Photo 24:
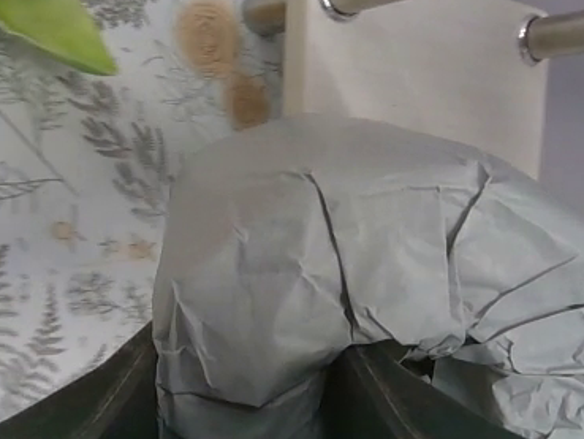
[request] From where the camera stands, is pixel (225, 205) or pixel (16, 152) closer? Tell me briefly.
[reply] Pixel (225, 205) is in front.
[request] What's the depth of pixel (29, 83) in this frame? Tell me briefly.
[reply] It's about 280 millimeters away.
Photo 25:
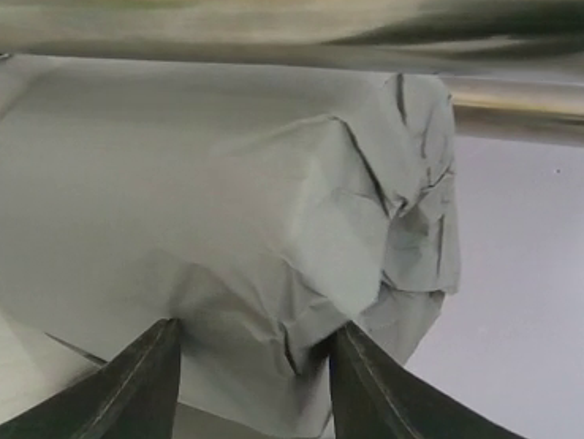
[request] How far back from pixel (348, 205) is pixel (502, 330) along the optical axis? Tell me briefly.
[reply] Looks like 256 millimeters.
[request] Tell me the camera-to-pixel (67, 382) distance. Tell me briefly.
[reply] I'd estimate 222 millimeters.
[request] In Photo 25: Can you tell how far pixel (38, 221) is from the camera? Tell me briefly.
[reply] Roughly 160 millimeters.
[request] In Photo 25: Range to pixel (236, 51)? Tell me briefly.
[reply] 125 millimeters, roughly.
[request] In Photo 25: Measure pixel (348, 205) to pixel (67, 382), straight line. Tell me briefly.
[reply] Estimated: 142 millimeters.
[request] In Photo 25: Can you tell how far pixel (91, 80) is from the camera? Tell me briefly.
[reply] Approximately 177 millimeters.
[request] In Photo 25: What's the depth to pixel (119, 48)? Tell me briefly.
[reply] I'd say 142 millimeters.
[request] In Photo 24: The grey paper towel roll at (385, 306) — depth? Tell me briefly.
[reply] 125 millimeters or so.
